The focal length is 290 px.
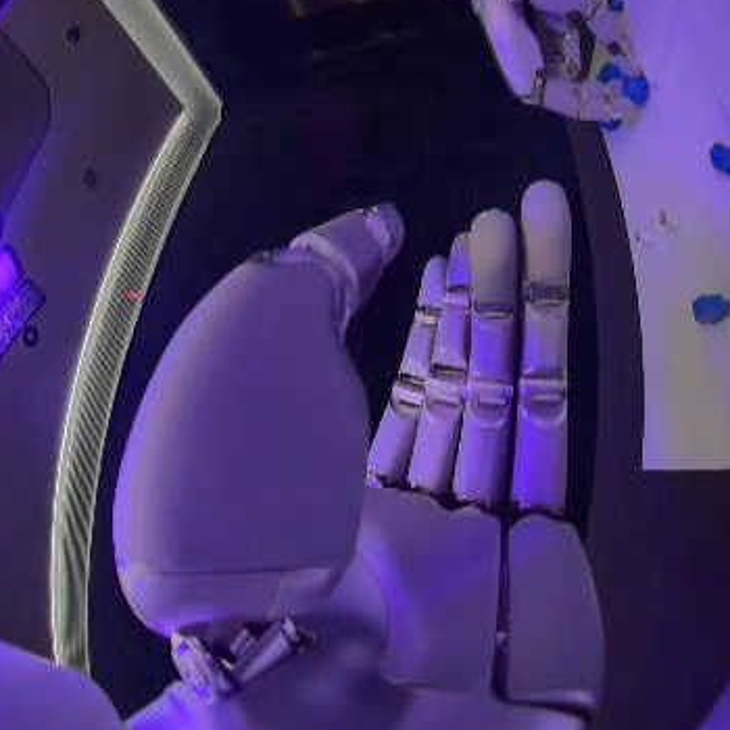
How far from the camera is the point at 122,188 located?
99.1 cm

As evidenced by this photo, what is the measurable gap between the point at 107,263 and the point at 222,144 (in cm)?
81.8

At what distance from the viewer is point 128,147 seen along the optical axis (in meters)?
0.985

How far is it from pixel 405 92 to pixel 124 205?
1427mm

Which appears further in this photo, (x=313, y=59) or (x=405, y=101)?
(x=313, y=59)

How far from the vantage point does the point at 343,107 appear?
96.5 cm

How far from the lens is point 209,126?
135.2 cm

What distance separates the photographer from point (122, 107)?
906mm

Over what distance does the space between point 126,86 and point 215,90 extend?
633mm

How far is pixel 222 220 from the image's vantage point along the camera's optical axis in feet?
3.440

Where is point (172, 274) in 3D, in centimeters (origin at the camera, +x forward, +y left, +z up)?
(108.2, 88.9, 31.5)

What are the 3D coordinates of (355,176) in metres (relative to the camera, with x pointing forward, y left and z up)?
(0.845, 0.027, 0.497)

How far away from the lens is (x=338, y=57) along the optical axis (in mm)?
1102

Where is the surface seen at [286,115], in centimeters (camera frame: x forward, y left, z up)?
(109.7, 36.9, 94.9)

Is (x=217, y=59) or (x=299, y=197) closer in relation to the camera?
(x=299, y=197)

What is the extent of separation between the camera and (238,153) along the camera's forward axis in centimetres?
115.7

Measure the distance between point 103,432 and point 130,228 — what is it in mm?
812

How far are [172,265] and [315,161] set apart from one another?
0.787m

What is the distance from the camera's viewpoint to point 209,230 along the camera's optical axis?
1061 millimetres

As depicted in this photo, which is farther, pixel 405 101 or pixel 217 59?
pixel 217 59

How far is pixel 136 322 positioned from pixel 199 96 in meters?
1.239
